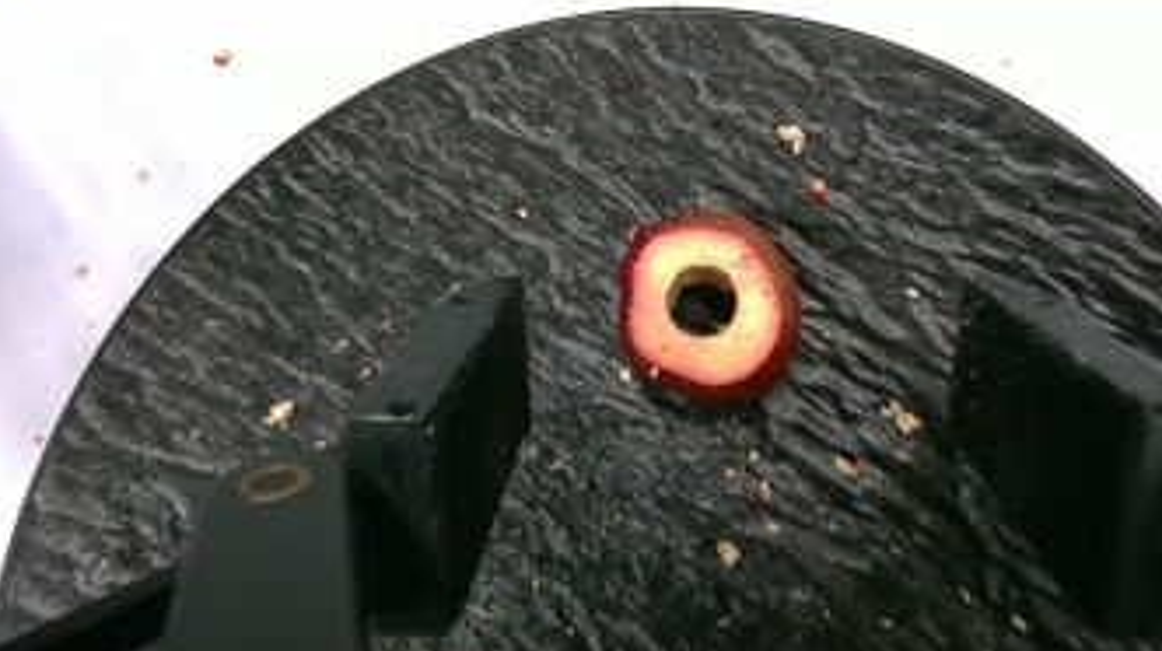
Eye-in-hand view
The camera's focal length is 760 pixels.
To move the black textured plate at (586, 124) onto the spot where the fruit at (708, 299) is, which way and how far in camera left/right, up/down and forward/back?
Answer:
2.2 centimetres to the right; 3.2 centimetres down; 1.8 centimetres back
Is the fruit at (708, 299) narrow enough for the fingers, given they open to 1.2 centimetres? Yes or no?
Answer:
no
